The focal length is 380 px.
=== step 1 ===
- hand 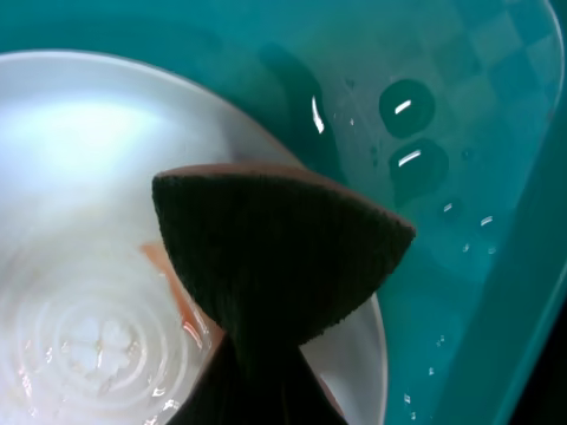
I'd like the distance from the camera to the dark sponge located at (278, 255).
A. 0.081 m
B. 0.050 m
A
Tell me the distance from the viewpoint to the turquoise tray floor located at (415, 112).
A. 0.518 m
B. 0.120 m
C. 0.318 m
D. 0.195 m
B
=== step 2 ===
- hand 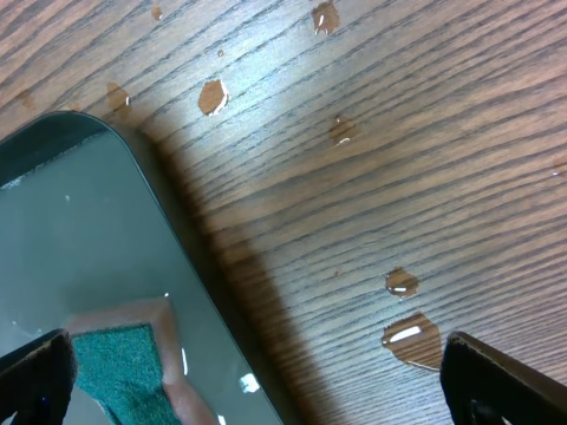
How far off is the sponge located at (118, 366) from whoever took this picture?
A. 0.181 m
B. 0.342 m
A
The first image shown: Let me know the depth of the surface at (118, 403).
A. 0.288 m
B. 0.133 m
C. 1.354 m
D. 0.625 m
B
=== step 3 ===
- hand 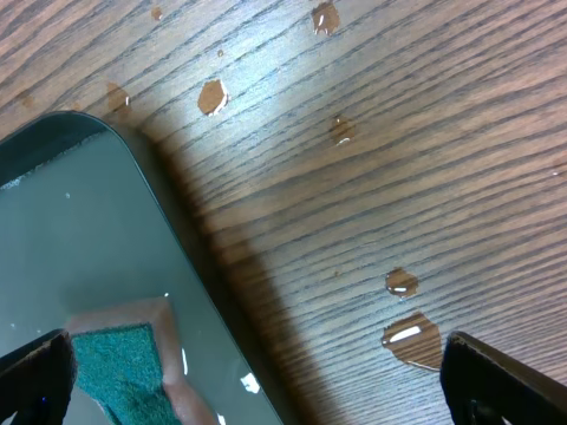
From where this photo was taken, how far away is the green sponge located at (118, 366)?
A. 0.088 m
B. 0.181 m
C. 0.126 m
B
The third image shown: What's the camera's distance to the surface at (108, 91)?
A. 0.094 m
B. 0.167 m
B
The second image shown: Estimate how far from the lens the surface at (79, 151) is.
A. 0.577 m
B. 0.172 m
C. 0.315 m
B
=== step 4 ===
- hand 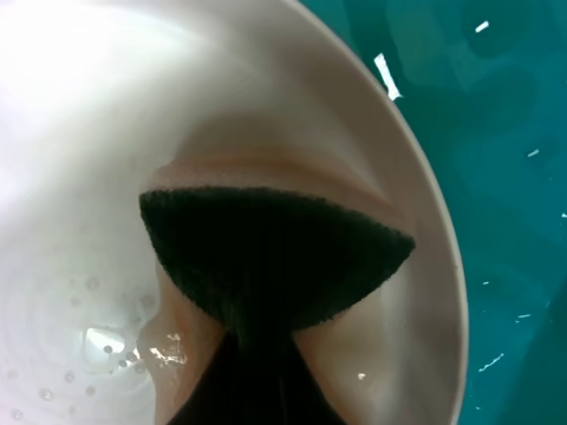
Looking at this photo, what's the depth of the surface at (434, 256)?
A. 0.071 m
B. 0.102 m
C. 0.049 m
B
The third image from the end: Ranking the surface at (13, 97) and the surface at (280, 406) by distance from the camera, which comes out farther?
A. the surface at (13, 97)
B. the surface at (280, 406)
B
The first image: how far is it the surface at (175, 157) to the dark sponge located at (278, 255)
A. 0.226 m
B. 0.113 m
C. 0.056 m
C
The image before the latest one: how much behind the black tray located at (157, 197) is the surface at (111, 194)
0.026 m.
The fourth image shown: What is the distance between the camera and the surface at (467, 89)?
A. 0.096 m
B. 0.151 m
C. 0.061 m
A
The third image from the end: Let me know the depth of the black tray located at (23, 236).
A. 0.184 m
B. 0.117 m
A
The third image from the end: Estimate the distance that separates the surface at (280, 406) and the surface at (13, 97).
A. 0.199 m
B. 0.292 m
A
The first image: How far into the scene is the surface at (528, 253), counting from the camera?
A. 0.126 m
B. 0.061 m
A
